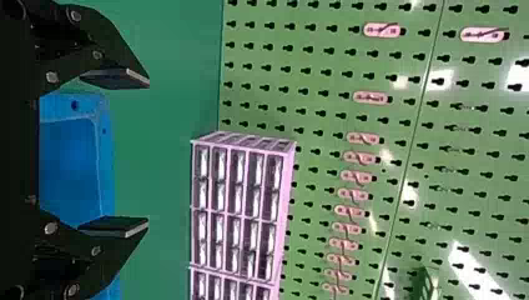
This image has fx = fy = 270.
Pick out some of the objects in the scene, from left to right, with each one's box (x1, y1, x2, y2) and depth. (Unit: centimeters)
blue plastic bin: [40, 92, 120, 300]; 23.0 cm
pink storage rack: [190, 131, 296, 300]; 60.0 cm
green pegboard: [220, 0, 529, 300]; 63.1 cm
pink pegboard hook: [324, 269, 353, 282]; 77.0 cm
pink pegboard hook: [327, 254, 356, 268]; 75.6 cm
pink pegboard hook: [332, 222, 362, 235]; 72.9 cm
pink pegboard hook: [334, 205, 367, 218]; 72.3 cm
pink pegboard hook: [338, 188, 369, 201]; 70.6 cm
pink pegboard hook: [341, 170, 376, 185]; 69.1 cm
pink pegboard hook: [343, 151, 381, 165]; 68.5 cm
pink pegboard hook: [347, 132, 381, 145]; 67.3 cm
pink pegboard hook: [353, 91, 389, 105]; 65.2 cm
pink pegboard hook: [363, 22, 402, 39]; 59.9 cm
pink pegboard hook: [460, 28, 509, 44]; 56.4 cm

